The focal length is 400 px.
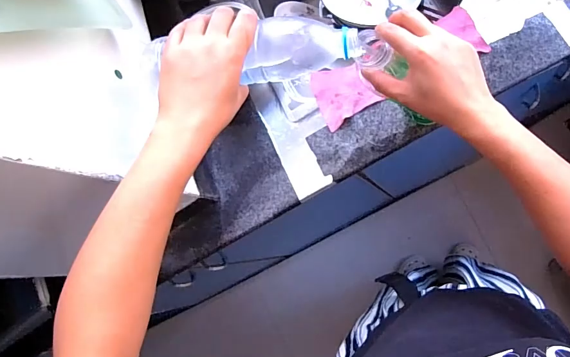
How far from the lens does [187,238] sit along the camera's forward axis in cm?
64.7

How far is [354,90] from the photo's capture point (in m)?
0.575

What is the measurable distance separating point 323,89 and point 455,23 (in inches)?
9.05

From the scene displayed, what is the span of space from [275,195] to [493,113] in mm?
365

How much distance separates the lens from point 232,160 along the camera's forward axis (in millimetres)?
637

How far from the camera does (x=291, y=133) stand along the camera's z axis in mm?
608

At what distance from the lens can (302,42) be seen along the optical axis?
346 mm

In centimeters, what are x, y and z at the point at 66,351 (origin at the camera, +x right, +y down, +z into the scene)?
(-17.1, 12.6, 24.7)

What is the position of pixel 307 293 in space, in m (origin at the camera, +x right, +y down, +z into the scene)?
(0.062, 0.342, 1.154)

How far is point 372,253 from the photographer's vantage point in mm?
1236

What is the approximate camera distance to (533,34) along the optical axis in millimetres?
490

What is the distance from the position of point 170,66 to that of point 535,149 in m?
0.323

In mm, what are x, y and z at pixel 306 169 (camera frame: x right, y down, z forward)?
(31, -14, 592)

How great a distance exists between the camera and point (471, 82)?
0.307m

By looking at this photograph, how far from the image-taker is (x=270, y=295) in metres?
1.178
